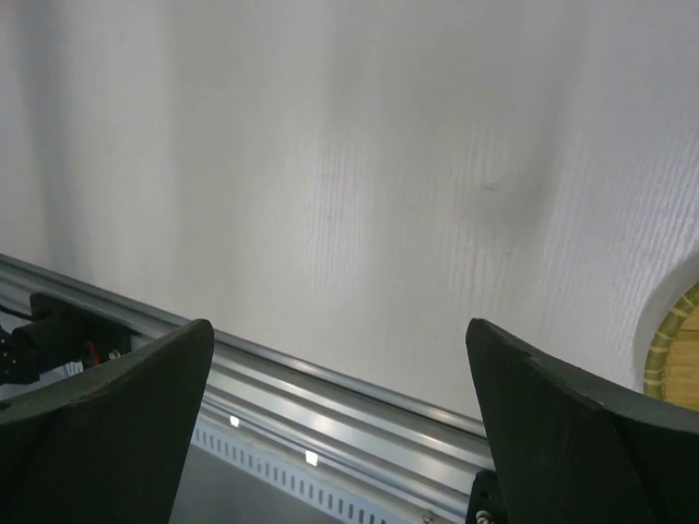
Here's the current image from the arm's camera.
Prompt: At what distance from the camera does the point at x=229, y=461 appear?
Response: 18.5 in

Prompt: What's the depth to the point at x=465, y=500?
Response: 13.5 in

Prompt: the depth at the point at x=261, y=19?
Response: 12.7 in

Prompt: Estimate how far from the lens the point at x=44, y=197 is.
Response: 20.8 in

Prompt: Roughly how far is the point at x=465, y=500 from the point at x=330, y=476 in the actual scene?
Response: 5.0 in

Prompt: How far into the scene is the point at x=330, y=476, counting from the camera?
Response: 15.8 in

